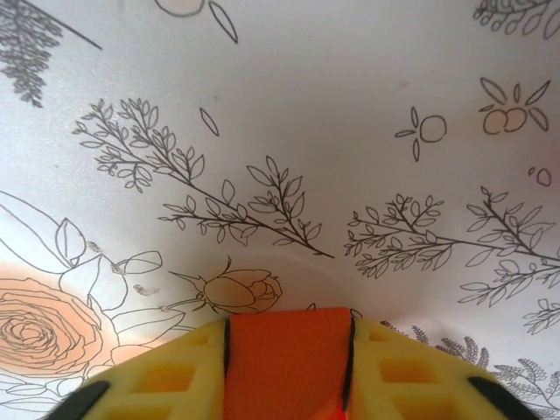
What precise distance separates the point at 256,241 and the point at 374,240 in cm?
2.8

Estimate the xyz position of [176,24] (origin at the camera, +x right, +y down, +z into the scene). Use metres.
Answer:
(-0.017, -0.030, 0.055)

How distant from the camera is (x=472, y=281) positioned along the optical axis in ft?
0.297

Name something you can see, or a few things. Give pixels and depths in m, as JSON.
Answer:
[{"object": "orange brick", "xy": [287, 367], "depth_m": 0.087}, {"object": "worktop", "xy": [306, 131], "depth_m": 0.066}]

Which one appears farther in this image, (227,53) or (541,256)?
(541,256)

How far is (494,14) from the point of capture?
0.190ft

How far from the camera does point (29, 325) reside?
0.087 m

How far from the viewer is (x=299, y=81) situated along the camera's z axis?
0.061 m

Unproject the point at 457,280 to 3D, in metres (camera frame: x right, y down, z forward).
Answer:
(0.046, 0.019, 0.090)

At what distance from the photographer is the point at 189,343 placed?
7.8cm

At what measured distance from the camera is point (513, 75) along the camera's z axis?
0.208ft

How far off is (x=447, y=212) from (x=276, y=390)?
61 mm

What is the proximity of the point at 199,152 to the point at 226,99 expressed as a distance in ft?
0.038

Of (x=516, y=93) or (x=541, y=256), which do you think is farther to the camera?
(x=541, y=256)

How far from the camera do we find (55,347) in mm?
92

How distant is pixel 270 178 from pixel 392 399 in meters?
0.047

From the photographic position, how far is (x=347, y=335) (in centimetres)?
8.9
